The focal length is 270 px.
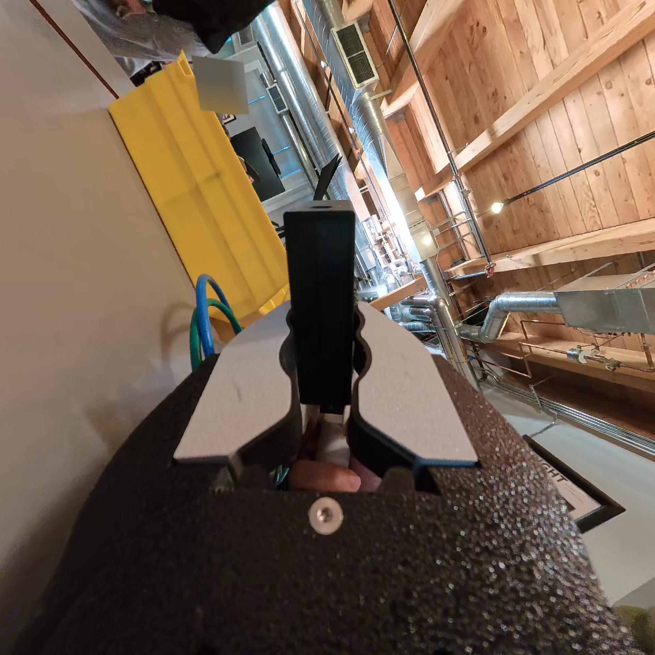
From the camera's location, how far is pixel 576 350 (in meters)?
2.20

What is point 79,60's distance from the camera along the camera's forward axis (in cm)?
29.7

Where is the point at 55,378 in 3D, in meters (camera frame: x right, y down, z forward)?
(-0.097, 0.018, 0.098)

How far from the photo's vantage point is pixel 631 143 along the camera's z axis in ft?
6.24

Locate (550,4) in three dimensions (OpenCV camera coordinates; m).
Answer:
(1.633, -2.362, 2.010)

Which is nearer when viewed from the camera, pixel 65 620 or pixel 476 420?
pixel 65 620

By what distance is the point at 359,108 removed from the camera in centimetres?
342.0

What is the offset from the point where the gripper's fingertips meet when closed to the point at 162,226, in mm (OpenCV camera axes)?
(-173, -96, 146)

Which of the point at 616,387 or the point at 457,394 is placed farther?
the point at 616,387

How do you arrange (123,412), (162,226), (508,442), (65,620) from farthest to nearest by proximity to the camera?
(162,226), (123,412), (508,442), (65,620)

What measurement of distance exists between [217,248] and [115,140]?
150mm

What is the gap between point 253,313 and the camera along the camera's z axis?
0.943 feet

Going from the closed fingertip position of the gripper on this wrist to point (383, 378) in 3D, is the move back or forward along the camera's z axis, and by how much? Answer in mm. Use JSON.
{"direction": "back", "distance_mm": 60}

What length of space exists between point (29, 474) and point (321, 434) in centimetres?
15.8

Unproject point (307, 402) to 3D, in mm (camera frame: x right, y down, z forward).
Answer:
(-9, 34, 125)

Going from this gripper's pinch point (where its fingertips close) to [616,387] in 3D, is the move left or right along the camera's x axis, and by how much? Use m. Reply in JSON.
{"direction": "right", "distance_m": 3.014}

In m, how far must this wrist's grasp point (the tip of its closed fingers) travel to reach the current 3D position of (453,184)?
4.41

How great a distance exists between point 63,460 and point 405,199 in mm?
4096

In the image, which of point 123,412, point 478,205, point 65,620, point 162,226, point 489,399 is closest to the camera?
point 65,620

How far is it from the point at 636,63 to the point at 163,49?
110.85 inches

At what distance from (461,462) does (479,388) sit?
448.2 cm

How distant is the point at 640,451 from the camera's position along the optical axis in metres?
2.48

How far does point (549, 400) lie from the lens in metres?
3.12

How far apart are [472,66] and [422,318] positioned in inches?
120.15

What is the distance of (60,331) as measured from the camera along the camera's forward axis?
4.30 inches

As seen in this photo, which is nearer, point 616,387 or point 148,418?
point 148,418

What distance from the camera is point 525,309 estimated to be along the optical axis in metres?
2.56
